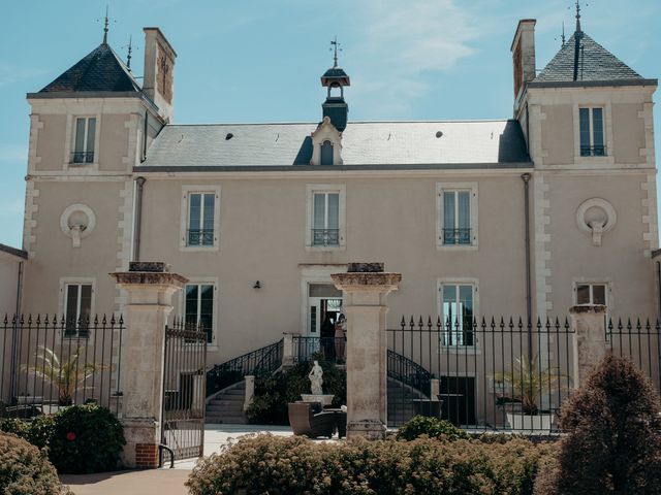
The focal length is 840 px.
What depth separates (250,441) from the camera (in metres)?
8.97

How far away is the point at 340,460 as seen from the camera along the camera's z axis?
8711 mm

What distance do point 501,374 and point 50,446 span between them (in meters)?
9.19

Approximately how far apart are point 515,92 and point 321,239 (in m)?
8.25

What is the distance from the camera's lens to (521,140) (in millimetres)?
24062

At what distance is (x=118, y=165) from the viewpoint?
23.6 meters

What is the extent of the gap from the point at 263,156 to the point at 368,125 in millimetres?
3754

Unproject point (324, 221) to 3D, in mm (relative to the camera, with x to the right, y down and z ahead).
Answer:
(-157, -729, 23219)

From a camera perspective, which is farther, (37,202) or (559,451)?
(37,202)

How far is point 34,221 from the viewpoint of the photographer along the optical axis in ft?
77.0

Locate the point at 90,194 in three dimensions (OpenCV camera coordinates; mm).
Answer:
(-6736, -1492, 23531)

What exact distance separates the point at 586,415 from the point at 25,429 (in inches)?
306

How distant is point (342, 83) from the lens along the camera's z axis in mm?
26906

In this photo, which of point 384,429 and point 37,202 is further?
point 37,202

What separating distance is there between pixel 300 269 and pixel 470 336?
4.94m

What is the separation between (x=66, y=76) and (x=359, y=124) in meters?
8.89

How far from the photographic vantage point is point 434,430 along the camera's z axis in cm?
1050

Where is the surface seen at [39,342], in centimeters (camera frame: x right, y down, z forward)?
(-776, 255, 2239)

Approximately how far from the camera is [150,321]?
1202 centimetres

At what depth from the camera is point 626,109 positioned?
22.6 m

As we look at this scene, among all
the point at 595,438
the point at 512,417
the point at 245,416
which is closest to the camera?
the point at 595,438

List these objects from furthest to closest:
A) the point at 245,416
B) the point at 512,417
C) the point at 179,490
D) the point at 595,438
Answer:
the point at 245,416, the point at 512,417, the point at 179,490, the point at 595,438

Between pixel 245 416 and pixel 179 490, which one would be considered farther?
pixel 245 416
